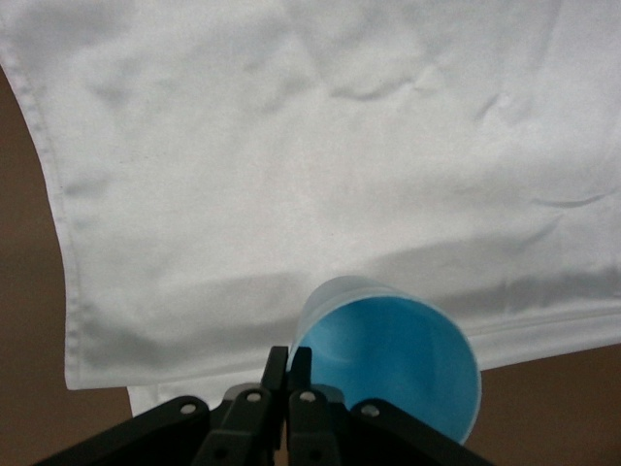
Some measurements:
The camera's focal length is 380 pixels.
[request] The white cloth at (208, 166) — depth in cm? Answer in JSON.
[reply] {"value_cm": 28.5}
